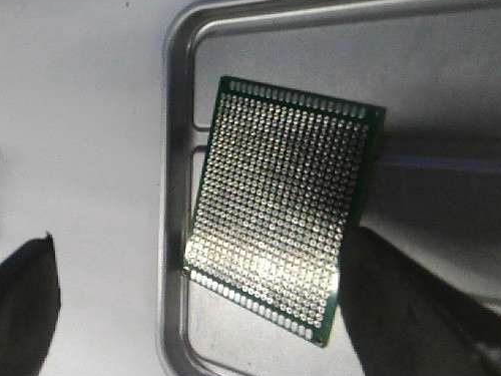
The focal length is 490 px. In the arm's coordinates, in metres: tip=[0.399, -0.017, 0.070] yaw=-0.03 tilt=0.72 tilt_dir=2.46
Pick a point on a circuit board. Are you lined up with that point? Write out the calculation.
Circuit board: at (290, 151)
Going straight down, the gripper lands at: (304, 236)
Gap right in the picture ≈ -0.004 m
Gap up in the picture ≈ 0.029 m
Picture right, in the arm's axes = (cos(yaw), sin(yaw)) = (cos(-0.03), sin(-0.03)) = (1.000, -0.030)
Picture up, in the arm's axes = (-sin(yaw), cos(yaw)) = (0.030, 1.000)
Move = gap right · picture right + gap up · picture up = -0.004 · (1.000, -0.030) + 0.029 · (0.030, 1.000) = (-0.003, 0.029) m
New position = tip + move = (0.399, -0.017) + (-0.003, 0.029) = (0.396, 0.012) m
Length of the move = √((-0.003)² + 0.029²) = 0.029 m
Lined up (within 0.02 m)? 0.029 ≥ 0.02, so no
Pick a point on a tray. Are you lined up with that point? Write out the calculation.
Tray: at (413, 41)
Going straight down, the gripper lands at: (304, 236)
Gap right in the picture ≈ 0.036 m
Gap up in the picture ≈ 0.060 m
Picture right, in the arm's axes = (cos(yaw), sin(yaw)) = (cos(-0.03), sin(-0.03)) = (1.000, -0.030)
Picture up, in the arm's axes = (-sin(yaw), cos(yaw)) = (0.030, 1.000)
Move = gap right · picture right + gap up · picture up = 0.036 · (1.000, -0.030) + 0.060 · (0.030, 1.000) = (0.038, 0.059) m
New position = tip + move = (0.399, -0.017) + (0.038, 0.059) = (0.437, 0.042) m
Length of the move = √(0.038² + 0.059²) = 0.070 m
Lined up (within 0.02 m)? 0.070 ≥ 0.02, so no
